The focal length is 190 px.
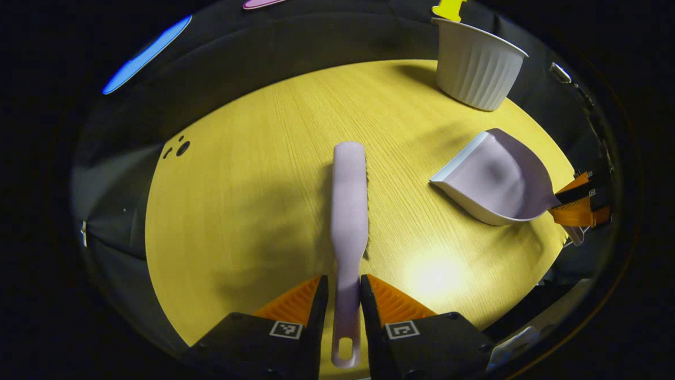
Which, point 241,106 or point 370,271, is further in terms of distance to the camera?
point 241,106

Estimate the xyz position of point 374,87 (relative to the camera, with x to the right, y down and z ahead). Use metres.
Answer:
(0.078, -0.255, 0.333)

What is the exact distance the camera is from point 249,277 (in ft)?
0.646

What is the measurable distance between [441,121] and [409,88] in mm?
131

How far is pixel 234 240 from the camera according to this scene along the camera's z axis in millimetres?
223

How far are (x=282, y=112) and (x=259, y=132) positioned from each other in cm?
6.6

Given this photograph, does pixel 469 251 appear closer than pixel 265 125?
Yes

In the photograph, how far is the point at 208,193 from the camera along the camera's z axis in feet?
0.879

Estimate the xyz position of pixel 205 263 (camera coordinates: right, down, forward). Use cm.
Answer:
(-21.0, 12.8, 21.1)

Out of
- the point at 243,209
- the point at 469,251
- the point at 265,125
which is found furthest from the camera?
the point at 265,125

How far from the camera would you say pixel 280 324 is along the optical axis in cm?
6.2

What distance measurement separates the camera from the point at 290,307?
8.4 cm

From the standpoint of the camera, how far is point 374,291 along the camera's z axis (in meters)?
0.105

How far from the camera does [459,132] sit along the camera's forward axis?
10.03 inches

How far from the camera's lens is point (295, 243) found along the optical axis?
0.211 meters

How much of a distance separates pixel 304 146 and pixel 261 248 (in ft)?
0.600

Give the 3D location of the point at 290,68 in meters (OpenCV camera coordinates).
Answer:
(-0.111, -0.328, 0.330)

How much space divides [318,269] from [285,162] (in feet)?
0.586

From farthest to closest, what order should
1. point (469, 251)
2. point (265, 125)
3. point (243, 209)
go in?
point (265, 125) → point (243, 209) → point (469, 251)

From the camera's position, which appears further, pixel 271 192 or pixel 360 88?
pixel 360 88

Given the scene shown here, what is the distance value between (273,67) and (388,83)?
265 millimetres

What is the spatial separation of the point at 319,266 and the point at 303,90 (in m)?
0.400

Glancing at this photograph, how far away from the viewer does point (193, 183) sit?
283 mm
